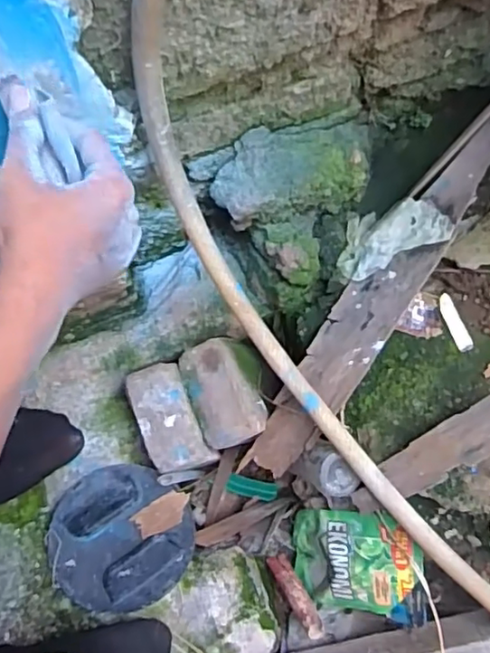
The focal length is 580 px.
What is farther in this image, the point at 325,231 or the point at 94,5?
the point at 325,231

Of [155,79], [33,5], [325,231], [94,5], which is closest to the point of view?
[33,5]

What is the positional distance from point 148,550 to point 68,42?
431 mm

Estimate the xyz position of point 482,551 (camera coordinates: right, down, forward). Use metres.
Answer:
(0.232, 0.220, 0.539)

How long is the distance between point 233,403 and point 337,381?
10.6cm

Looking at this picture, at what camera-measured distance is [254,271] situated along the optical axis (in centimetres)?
61.6

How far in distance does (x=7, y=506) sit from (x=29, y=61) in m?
0.401

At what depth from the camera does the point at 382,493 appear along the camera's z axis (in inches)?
20.63

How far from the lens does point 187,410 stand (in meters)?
0.575

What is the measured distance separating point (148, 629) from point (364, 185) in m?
0.472

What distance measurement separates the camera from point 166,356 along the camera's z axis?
2.049ft

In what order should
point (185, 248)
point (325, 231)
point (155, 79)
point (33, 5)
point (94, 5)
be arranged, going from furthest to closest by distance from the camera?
point (185, 248) > point (325, 231) > point (155, 79) > point (94, 5) > point (33, 5)

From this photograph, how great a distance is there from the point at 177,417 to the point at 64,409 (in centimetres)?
13.0

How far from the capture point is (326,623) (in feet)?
1.907

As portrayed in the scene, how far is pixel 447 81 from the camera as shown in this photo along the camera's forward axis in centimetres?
56.8

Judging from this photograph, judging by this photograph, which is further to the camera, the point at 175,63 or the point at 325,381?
the point at 325,381

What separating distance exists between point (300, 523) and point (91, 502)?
22.3 centimetres

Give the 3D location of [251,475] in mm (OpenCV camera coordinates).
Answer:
(10, 184, 700)

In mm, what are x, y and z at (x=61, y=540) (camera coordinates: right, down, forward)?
(-177, 209, 558)

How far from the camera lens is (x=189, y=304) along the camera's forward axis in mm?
638

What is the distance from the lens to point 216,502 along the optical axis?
0.672 m

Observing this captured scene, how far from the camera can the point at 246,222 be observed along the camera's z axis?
569 mm

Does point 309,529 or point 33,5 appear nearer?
point 33,5
